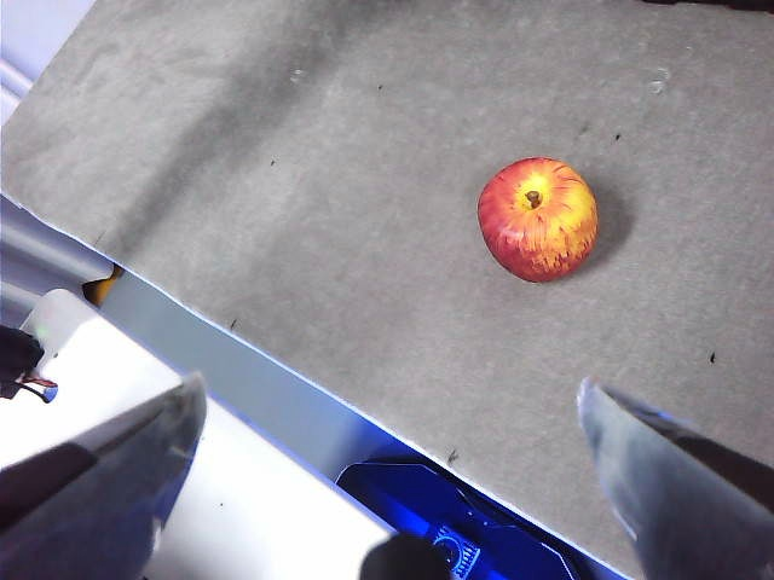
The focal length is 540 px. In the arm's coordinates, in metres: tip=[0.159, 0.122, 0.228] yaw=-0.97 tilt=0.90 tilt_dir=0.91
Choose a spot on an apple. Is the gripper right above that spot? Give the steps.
Apple: pixel (538, 218)
Where the gripper would land: (527, 496)
Gap right in the image: about 0.031 m
Gap up in the image: about 0.141 m
Image right, in the arm's axes = (cos(yaw), sin(yaw)) = (cos(-0.97), sin(-0.97)) = (0.565, -0.825)
Image up, in the arm's axes = (-sin(yaw), cos(yaw)) = (0.825, 0.565)
Move = gap right * image right + gap up * image up = 0.031 * (0.565, -0.825) + 0.141 * (0.825, 0.565) = (0.134, 0.054) m
New position = tip + move = (0.159, 0.122) + (0.134, 0.054) = (0.293, 0.176) m
Distance to move = sqrt(0.134^2 + 0.054^2) = 0.144 m
Lined up (within 0.02 m)? 0.144 >= 0.02, so no
